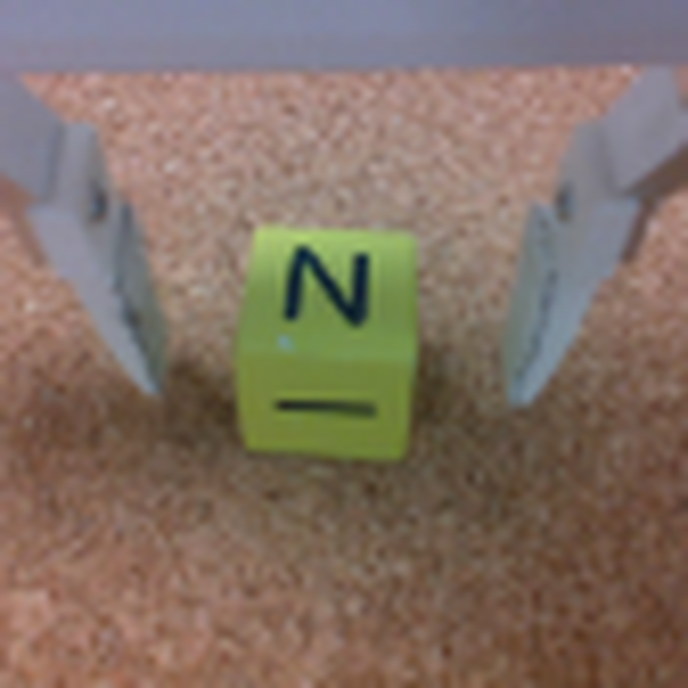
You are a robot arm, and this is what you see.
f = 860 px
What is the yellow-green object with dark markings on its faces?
It is a small block shaped like a cube.
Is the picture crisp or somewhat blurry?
Somewhat blurry.
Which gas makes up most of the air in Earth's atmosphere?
Nitrogen makes up most of the air in Earth's atmosphere.
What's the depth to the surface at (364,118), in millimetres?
about 266 millimeters
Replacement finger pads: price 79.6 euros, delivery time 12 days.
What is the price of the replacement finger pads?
79.6 euros
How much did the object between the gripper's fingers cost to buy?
The photo can't show that.
